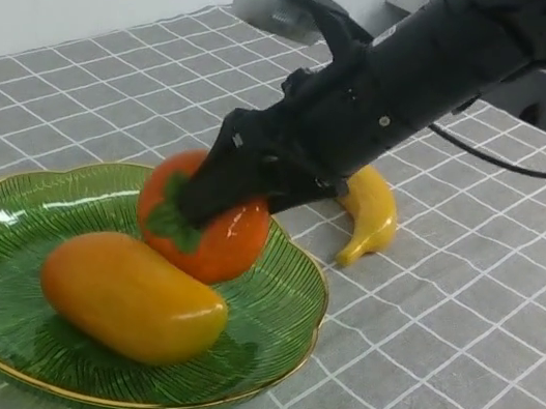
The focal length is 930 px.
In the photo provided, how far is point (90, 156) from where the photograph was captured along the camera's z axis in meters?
0.813

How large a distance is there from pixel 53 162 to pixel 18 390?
0.945 ft

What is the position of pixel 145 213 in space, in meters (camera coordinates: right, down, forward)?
(-0.082, 0.006, 0.596)

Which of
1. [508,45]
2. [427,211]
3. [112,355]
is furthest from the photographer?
[427,211]

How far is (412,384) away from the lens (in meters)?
0.634

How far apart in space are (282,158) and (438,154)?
1.480 feet

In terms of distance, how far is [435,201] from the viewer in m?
0.872

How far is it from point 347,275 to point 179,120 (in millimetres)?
266

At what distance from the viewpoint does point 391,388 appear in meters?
0.625

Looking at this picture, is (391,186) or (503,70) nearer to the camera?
(503,70)

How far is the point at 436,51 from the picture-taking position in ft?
1.600

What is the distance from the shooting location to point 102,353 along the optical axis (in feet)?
1.935

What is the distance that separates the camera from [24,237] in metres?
0.653

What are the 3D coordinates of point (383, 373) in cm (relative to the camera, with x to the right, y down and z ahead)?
(7.5, 11.5, 63.9)

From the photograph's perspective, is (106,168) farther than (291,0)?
Yes

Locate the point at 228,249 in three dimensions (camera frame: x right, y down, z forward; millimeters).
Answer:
(-28, 28, 588)

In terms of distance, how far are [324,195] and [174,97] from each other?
1.397 ft

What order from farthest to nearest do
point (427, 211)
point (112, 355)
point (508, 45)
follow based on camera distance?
point (427, 211)
point (112, 355)
point (508, 45)

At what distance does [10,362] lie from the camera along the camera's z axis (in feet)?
1.848

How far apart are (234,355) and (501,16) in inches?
10.59

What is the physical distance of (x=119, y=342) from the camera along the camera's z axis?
566 mm

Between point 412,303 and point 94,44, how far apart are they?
1.659 feet
